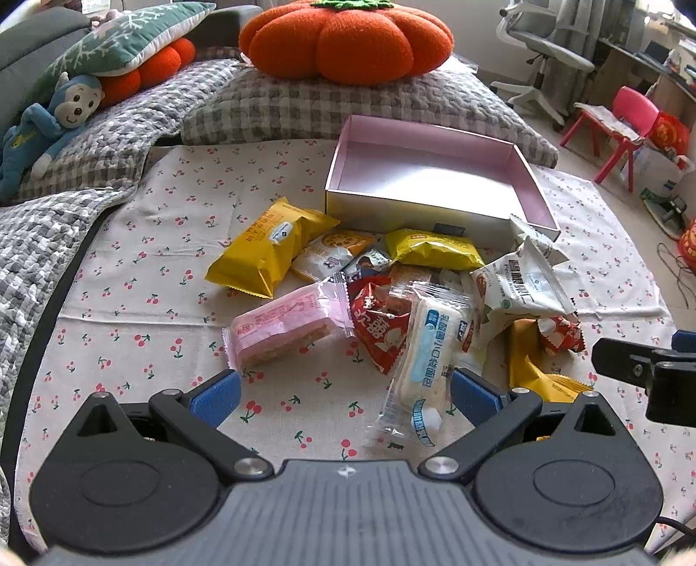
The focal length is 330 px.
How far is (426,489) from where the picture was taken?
0.052 metres

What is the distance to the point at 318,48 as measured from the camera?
1.171ft

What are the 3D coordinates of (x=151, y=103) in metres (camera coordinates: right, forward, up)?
(-0.355, 0.437, 0.353)

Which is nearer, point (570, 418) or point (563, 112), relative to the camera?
point (570, 418)

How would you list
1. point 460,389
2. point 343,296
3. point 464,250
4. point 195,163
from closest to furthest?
point 460,389 < point 343,296 < point 464,250 < point 195,163

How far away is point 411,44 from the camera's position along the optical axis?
1.207ft

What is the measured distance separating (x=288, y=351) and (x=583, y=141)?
80.80 inches

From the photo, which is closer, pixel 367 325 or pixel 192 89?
pixel 367 325

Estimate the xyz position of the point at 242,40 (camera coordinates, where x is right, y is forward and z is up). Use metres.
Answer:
(-0.179, 0.413, 0.444)

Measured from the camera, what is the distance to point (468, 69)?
1.886 feet

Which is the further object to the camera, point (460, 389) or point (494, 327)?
point (494, 327)

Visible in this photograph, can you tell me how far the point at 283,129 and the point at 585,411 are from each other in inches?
19.31

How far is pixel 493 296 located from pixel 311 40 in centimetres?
41.9

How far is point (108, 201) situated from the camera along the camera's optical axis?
311 mm

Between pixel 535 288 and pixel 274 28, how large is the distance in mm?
489

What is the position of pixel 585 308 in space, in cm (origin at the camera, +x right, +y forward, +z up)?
(26.5, 28.5, -1.4)

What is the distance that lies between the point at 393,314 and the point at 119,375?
24.3 cm

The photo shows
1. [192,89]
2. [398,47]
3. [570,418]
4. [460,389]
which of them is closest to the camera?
[570,418]

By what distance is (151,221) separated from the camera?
0.342 meters

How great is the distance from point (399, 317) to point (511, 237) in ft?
0.556

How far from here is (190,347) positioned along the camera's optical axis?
0.827 feet

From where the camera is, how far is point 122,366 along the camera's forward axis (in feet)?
0.772

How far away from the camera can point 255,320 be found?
23.9 cm
